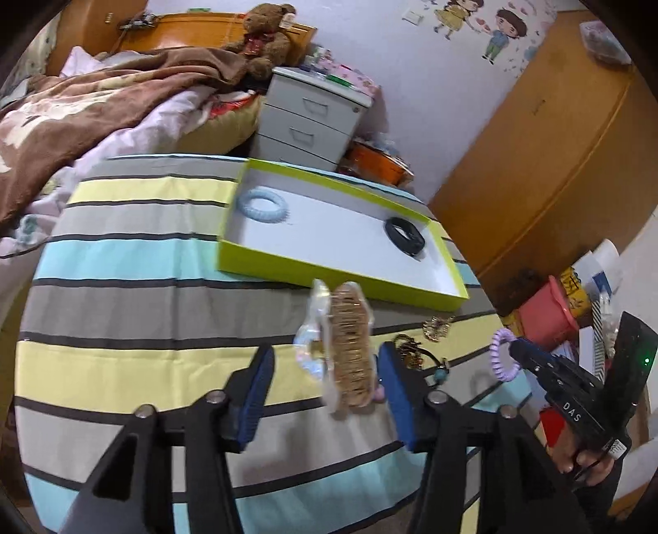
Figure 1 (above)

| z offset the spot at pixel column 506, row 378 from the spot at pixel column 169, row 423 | 4.4 in |
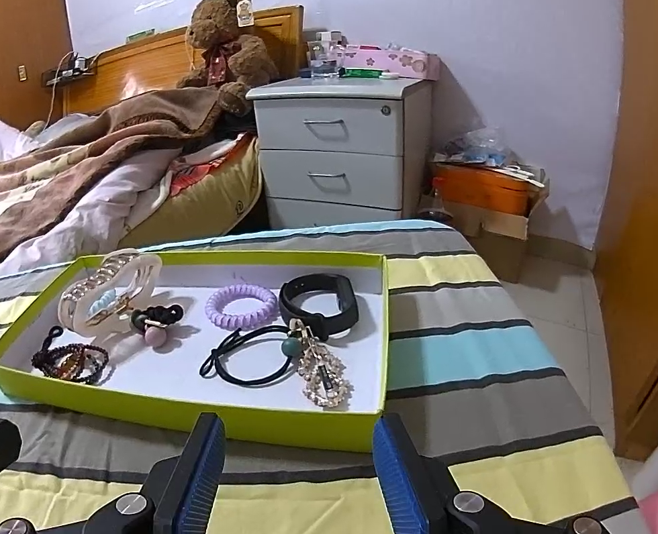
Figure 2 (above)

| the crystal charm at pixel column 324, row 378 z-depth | 9.3 in |
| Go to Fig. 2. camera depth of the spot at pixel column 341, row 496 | 6.9 in |
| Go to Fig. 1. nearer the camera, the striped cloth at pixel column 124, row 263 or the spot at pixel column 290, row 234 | the striped cloth at pixel column 124, row 263 |
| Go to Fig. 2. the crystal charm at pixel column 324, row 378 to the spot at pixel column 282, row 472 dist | 2.5 in |
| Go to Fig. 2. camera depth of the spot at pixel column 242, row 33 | 44.2 in |
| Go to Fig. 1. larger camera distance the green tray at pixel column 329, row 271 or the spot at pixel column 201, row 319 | the green tray at pixel column 329, row 271 |
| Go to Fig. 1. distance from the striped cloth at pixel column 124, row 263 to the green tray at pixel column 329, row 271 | 7.0 in |
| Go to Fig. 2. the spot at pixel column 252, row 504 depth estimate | 6.8 in |
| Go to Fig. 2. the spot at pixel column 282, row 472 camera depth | 7.4 in |
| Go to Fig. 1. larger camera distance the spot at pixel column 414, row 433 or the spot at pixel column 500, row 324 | the spot at pixel column 500, row 324 |
